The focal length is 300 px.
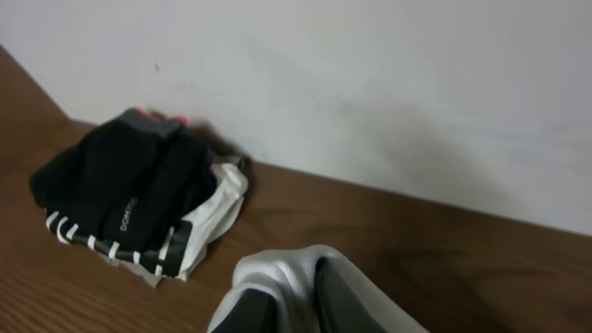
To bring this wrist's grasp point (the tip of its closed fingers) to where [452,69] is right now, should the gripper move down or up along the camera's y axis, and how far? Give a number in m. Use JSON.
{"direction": "up", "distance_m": 0.125}

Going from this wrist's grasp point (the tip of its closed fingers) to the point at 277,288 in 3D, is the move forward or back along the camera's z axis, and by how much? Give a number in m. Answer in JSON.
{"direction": "back", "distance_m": 0.019}

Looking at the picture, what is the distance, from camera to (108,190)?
1.144ft

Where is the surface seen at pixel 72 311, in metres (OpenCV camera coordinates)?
(-0.293, 0.188, 0.386)

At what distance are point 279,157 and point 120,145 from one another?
0.223 metres

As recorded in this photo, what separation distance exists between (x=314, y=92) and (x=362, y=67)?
6.8 centimetres

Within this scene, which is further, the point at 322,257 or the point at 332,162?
the point at 332,162

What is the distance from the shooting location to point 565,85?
0.255 meters

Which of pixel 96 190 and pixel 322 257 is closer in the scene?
pixel 322 257

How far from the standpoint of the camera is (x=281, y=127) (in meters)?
0.427

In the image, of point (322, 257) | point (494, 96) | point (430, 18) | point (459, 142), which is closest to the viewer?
point (322, 257)

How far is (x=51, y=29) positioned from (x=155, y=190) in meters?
0.326

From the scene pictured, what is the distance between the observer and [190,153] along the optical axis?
38.6cm

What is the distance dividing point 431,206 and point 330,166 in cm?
15.5

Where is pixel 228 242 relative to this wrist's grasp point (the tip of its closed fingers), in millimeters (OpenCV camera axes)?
(-99, 74, 331)

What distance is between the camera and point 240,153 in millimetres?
517

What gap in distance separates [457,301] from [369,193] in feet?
0.573

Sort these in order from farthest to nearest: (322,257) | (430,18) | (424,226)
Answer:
(424,226) > (430,18) > (322,257)

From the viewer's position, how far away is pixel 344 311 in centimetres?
6.3

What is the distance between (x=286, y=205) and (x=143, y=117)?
244mm

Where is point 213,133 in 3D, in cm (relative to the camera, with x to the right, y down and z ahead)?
(-14.2, -5.5, 50.1)

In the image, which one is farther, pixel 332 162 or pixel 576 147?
pixel 332 162

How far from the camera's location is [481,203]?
1.302 ft

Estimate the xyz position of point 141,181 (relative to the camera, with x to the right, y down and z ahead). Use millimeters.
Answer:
(-190, 18, 362)

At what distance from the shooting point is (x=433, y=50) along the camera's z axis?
273 mm

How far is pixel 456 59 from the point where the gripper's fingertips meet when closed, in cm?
26.3

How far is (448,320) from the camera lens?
0.336 m
